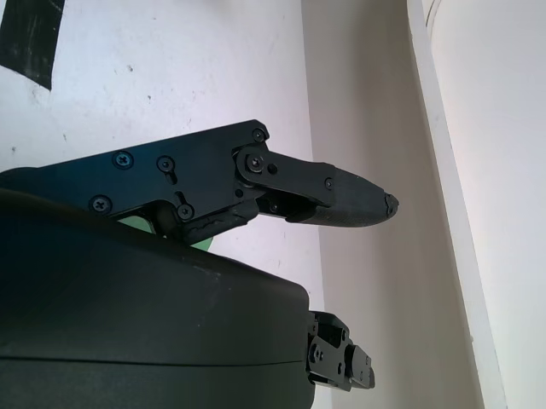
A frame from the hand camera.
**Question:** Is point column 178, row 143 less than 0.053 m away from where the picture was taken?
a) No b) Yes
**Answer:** a

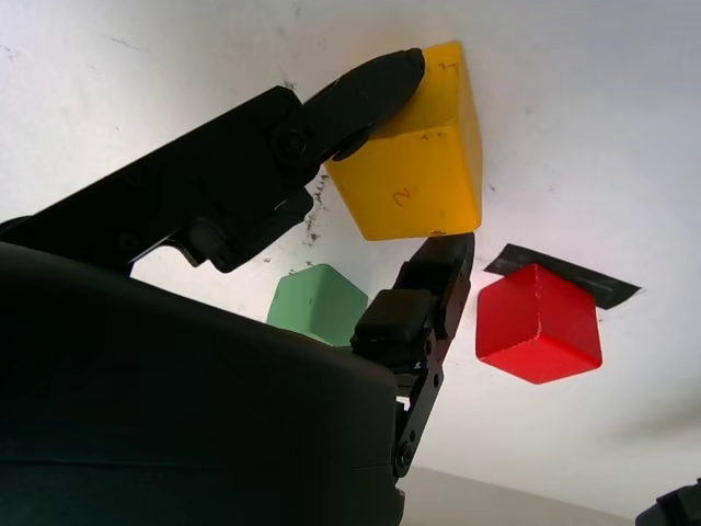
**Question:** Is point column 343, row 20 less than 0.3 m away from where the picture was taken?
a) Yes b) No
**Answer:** a

